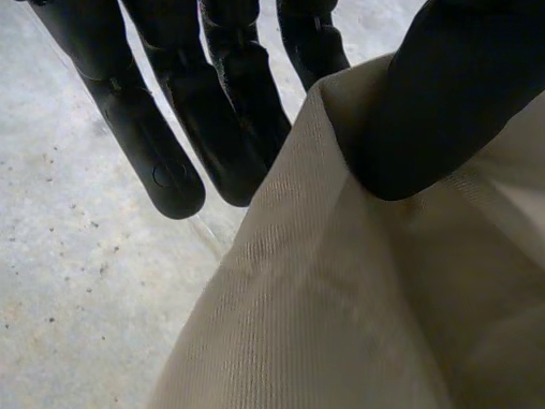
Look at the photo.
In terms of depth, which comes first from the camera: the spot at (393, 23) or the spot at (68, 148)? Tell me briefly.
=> The spot at (68, 148) is the nearer one.
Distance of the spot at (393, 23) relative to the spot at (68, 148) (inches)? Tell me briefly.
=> The distance is about 29.7 in.
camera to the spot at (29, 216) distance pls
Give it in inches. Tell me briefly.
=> The depth is 29.0 in.
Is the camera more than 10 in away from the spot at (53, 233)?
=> Yes
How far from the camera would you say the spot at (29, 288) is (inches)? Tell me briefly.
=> 26.6 in, roughly.
